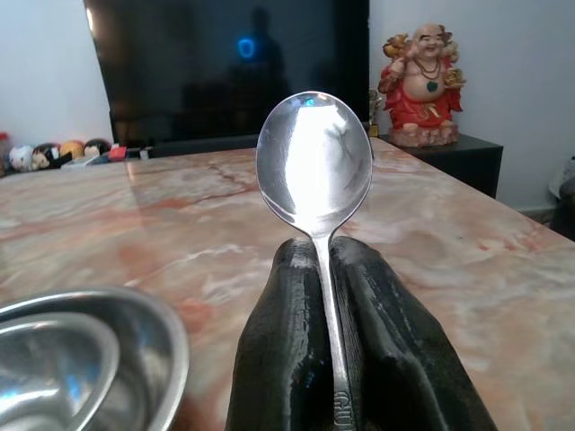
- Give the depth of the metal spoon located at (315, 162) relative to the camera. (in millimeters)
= 124
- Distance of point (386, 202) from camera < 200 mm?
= no
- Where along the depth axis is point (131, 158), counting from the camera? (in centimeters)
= 148
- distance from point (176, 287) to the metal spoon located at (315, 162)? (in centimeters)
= 24
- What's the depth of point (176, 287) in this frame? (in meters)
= 0.32
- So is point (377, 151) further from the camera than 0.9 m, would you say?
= no
